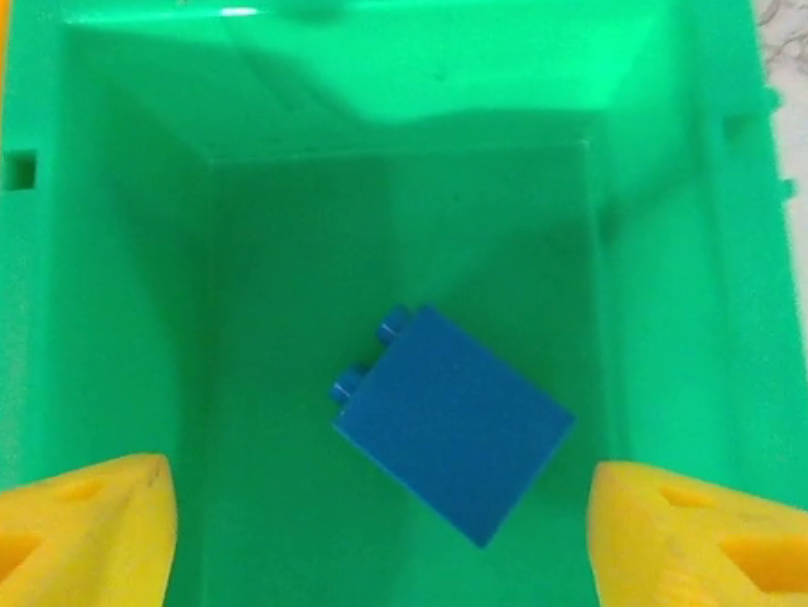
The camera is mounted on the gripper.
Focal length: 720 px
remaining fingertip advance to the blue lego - 44 mm
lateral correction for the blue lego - right
